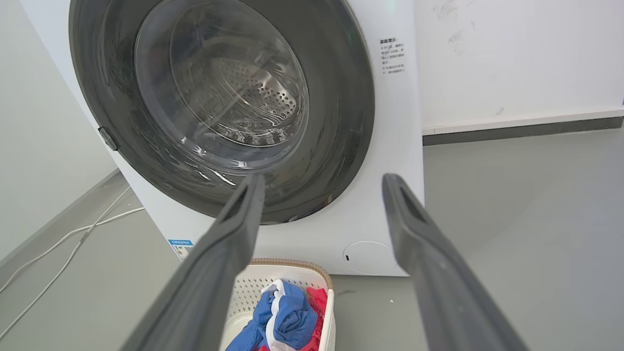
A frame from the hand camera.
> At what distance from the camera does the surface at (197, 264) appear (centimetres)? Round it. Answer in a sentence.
The surface at (197, 264) sits about 7 cm away.
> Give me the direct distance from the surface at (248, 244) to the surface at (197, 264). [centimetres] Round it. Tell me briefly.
Somewhere around 2 cm.
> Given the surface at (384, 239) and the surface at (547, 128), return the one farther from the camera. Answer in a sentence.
It would be the surface at (547, 128).
